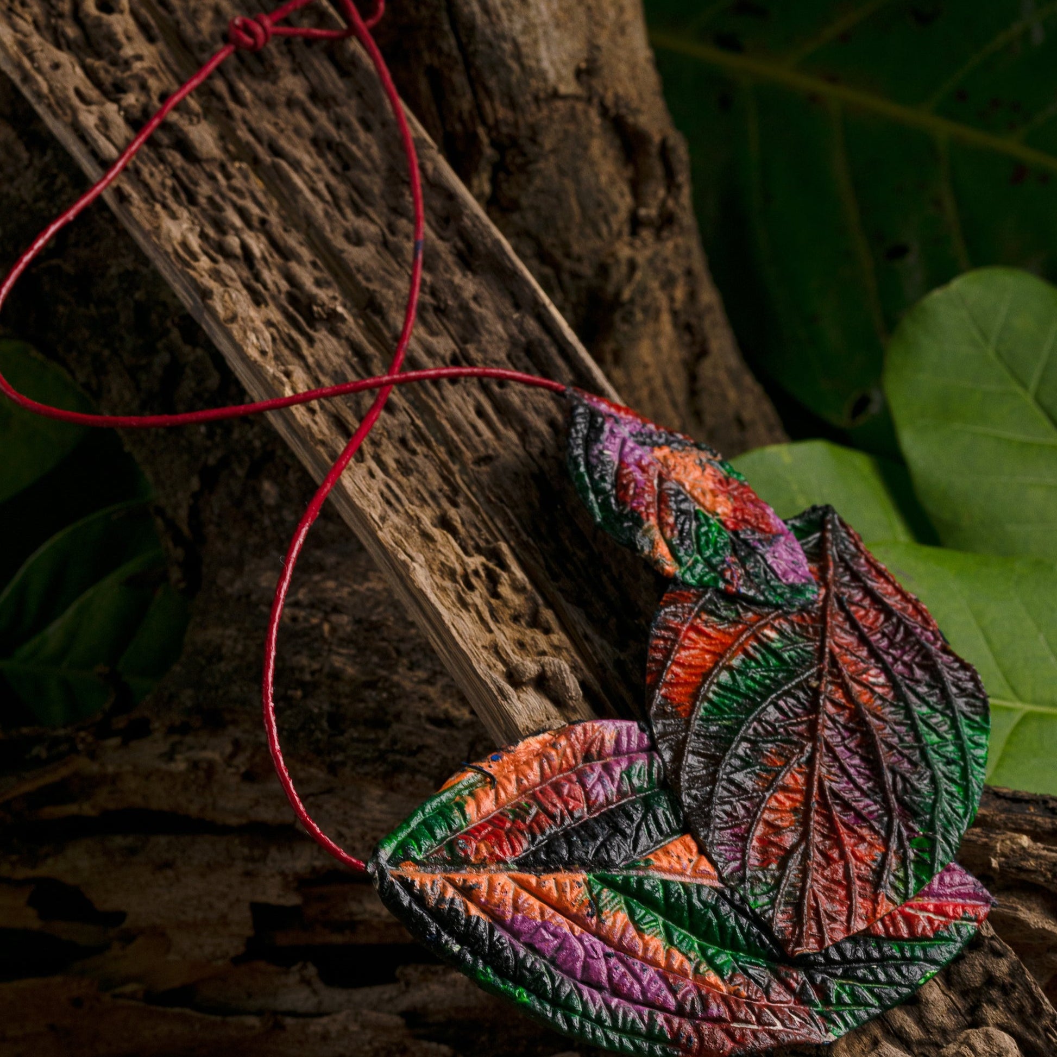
- Find the distance between the green leaf at (x=837, y=488) and the camera.
- about 25.1 centimetres
- Find the distance between the leaf-shaped pendant at (x=818, y=739) and the camera.
- about 18.4 centimetres
- Find the distance between the point at (x=528, y=430) and the camera.
- about 21.0 centimetres
- Find the distance between the point at (x=838, y=368) and the camera.
- about 32.3 centimetres
- Find the distance between the point at (x=374, y=724) and the camera.
- about 21.3 centimetres
- Find the distance between the point at (x=350, y=348) and the camera.
- about 21.2 centimetres
- From the leaf-shaped pendant at (x=818, y=739), how far is the green leaf at (x=837, y=488)?
- about 7.8 centimetres
